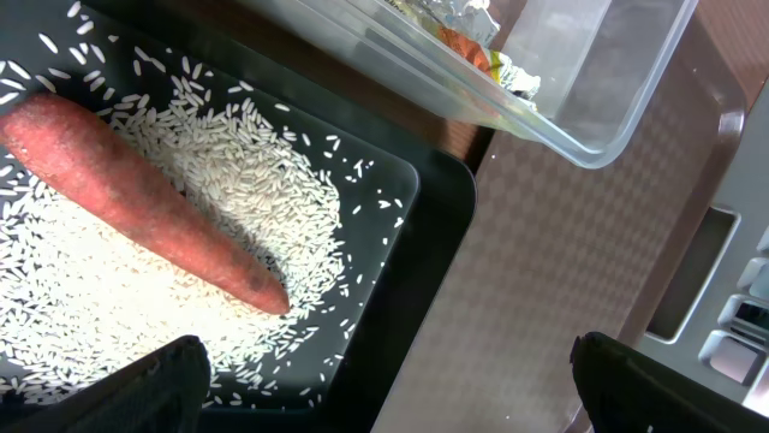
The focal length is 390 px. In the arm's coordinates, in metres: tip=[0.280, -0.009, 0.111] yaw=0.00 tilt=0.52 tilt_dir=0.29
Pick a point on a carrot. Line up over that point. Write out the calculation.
Carrot: pixel (57, 137)
Going straight down, the gripper lands at: (270, 220)
Offset right in the image ≈ -0.070 m
Offset up in the image ≈ 0.047 m
Image right, in the arm's axes = (cos(yaw), sin(yaw)) = (cos(0.00), sin(0.00)) = (1.000, 0.000)
Image up, in the arm's axes = (-sin(yaw), cos(yaw)) = (0.000, 1.000)
Move = offset right * image right + offset up * image up = -0.070 * (1.000, 0.000) + 0.047 * (0.000, 1.000) = (-0.070, 0.047) m
New position = tip + move = (0.280, -0.009) + (-0.070, 0.047) = (0.210, 0.038) m
Distance to move = sqrt((-0.070)^2 + 0.047^2) = 0.084 m
Already lined up (within 0.02 m)? 0.084 >= 0.02, so no
